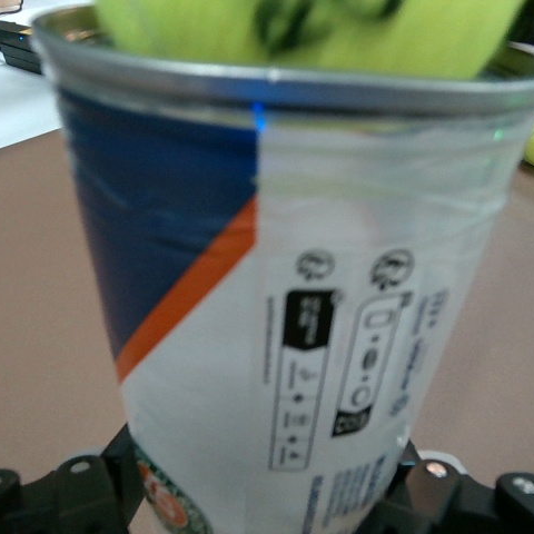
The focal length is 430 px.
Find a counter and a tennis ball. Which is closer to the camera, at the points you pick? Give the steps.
Counter: at (25, 279), depth ≈ 30.6 cm
Tennis ball: at (313, 33), depth ≈ 6.1 cm
Compare the depths: 6.1 < 30.6
Answer: tennis ball
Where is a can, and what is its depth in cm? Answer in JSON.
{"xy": [290, 302], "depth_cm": 6.4}
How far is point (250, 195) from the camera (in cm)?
5.7
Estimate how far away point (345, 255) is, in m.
0.062
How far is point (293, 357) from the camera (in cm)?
6.9
